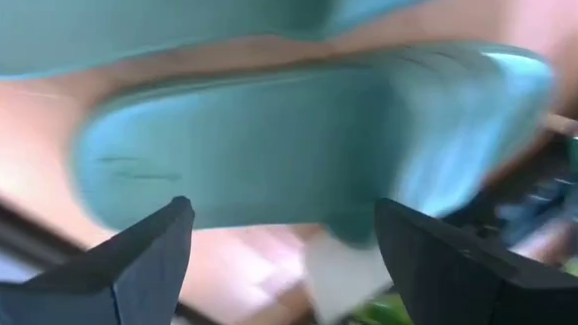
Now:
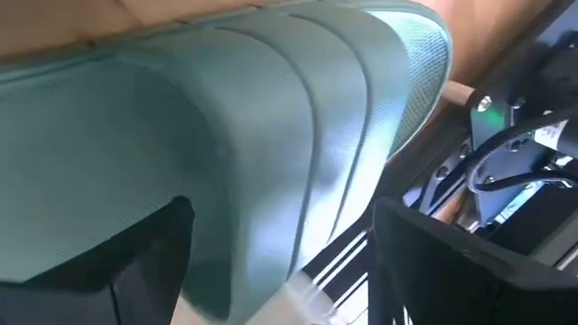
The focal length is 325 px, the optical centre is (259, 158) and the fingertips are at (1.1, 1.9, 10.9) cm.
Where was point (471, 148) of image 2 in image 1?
[568, 172]
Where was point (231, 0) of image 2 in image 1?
[388, 41]
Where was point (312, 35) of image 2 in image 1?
[449, 63]
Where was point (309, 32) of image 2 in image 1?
[449, 63]
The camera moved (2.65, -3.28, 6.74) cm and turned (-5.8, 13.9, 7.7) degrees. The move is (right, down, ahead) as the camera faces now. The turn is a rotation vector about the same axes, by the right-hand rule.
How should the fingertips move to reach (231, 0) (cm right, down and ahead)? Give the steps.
In image 1: (388, 41)
Lens distortion: small
With the camera's turn undone = (388, 41) rotated by (5.8, -13.9, -7.7) degrees = (289, -1)
Shift in x = 289 - 231 = 58 px
Pixels from centre = 289 - 259 = 30 px
Depth = (focal length * move right - pixels from centre * move ahead) / shift = (325 * 2.65 - 30 * 6.74) / 58 = (861.25 - 202.2) / 58 = 659.05 / 58 = 11.4 cm
Right of the camera = (x - centre x) * depth / focal length = (231 - 259) * 11.4 / 325 = -1.0 cm
Down from the camera = (y - centre y) * depth / focal length = (0 - 158) * 11.4 / 325 = -5.5 cm
Offset = (right, down, depth) - fingertips = (-1.0, -5.5, 11.4) - (1.1, 1.9, 10.9) = (-2.1, -7.4, 0.5) cm
Between the fingers? no
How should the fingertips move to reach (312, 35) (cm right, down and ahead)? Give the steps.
In image 1: (449, 63)
Lens distortion: small, but there's too little parallax to triangulate reliably
Depth by eye ~ 9.8 cm
Right of the camera = (x - centre x) * depth / focal length = (312 - 259) * 9.8 / 325 = 1.6 cm
Down from the camera = (y - centre y) * depth / focal length = (35 - 158) * 9.8 / 325 = -3.7 cm
Offset = (right, down, depth) - fingertips = (1.6, -3.7, 9.8) - (1.1, 1.9, 10.9) = (0.5, -5.6, -1.1) cm
Between the fingers? no
